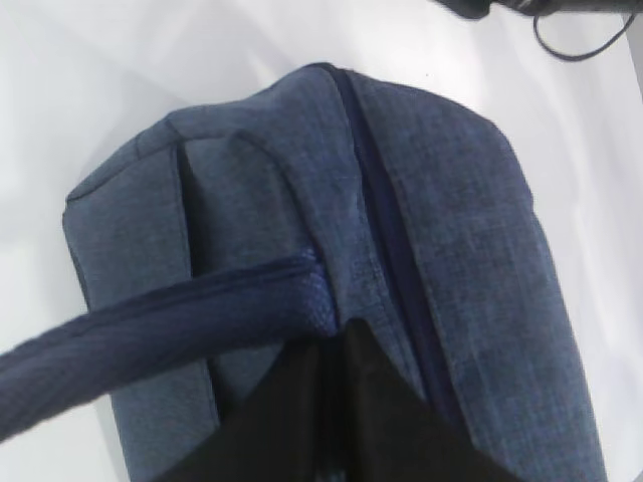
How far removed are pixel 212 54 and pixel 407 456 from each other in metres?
0.300

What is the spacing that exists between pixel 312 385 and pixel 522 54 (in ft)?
1.691

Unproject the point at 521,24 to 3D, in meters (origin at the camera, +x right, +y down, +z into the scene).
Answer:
(0.208, -0.207, 0.517)

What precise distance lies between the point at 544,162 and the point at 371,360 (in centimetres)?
48.0

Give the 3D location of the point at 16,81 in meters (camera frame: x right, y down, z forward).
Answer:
(-0.157, -0.074, 0.257)

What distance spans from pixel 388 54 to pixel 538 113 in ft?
0.669

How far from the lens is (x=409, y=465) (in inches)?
2.52

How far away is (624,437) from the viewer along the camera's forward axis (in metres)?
0.536

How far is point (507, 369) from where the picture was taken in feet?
0.472

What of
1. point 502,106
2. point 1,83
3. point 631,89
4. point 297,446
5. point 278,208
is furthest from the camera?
point 631,89

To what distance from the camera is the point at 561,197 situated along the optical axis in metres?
0.521

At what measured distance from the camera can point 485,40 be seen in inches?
18.85

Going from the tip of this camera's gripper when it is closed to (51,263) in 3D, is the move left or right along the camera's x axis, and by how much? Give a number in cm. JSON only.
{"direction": "left", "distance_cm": 14.1}

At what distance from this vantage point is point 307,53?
36.0 cm

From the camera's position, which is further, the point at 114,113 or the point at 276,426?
the point at 114,113

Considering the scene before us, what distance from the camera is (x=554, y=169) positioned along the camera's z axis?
52.0 centimetres

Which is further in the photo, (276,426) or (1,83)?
(1,83)

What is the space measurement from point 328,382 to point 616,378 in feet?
1.832

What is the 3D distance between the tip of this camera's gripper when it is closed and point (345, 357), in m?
0.025

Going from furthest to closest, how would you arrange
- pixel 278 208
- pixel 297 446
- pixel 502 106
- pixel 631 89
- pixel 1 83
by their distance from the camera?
pixel 631 89, pixel 502 106, pixel 1 83, pixel 278 208, pixel 297 446

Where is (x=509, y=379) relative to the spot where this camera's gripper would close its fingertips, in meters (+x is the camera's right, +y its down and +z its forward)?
(0.052, 0.013, 0.023)

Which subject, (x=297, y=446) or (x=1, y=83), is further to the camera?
(x=1, y=83)

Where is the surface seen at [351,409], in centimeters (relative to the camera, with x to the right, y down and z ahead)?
(0.5, 3.0, 8.1)

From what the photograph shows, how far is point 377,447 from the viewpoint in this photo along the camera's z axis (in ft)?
0.225

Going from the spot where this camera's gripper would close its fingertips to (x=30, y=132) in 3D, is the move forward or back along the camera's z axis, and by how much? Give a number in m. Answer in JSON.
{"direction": "forward", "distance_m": 0.137}

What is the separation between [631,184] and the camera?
0.610 metres

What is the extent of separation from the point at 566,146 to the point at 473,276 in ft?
1.504
